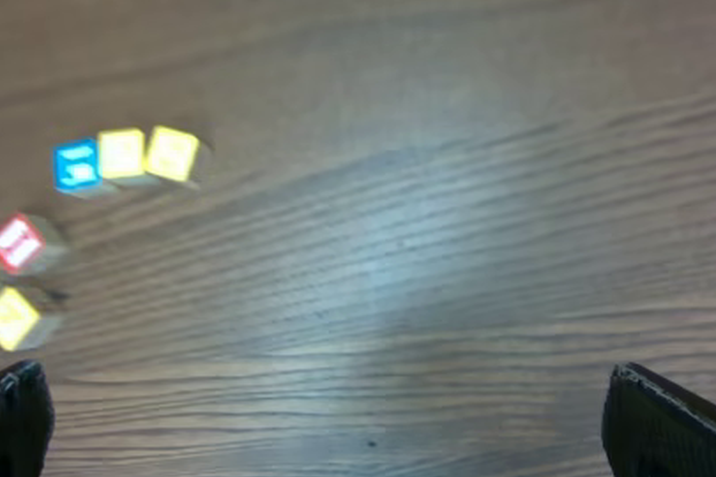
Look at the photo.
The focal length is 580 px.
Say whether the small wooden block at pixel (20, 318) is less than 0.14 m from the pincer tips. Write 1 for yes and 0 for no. 0
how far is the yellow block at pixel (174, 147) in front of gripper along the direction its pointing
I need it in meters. 0.272 m
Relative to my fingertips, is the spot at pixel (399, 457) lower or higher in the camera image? Lower
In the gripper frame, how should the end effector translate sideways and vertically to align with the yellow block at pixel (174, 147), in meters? Left by 0.098 m; down by 0.061 m
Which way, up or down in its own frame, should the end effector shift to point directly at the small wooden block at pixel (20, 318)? Down
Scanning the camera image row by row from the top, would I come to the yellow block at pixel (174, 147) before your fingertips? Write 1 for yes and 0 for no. 1
